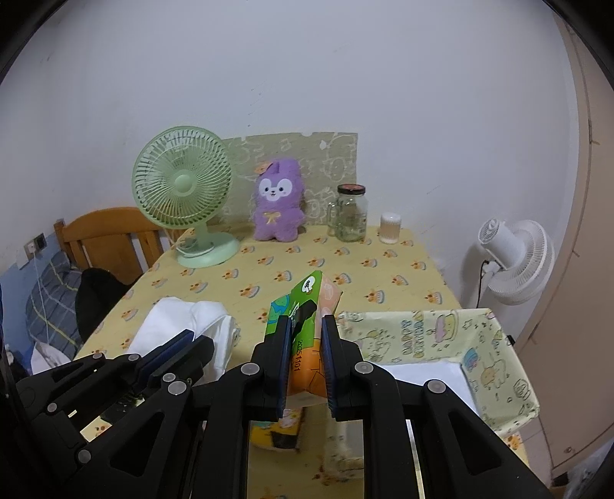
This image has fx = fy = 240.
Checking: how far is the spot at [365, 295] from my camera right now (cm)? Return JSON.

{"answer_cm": 41.5}

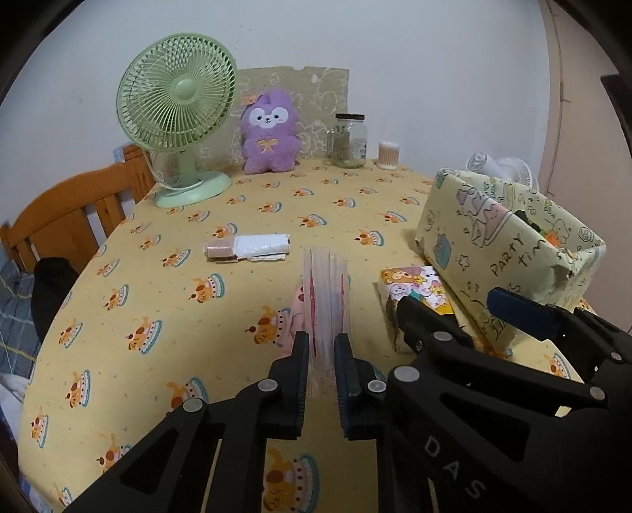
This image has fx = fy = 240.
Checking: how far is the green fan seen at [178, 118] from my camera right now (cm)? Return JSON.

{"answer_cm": 27.0}

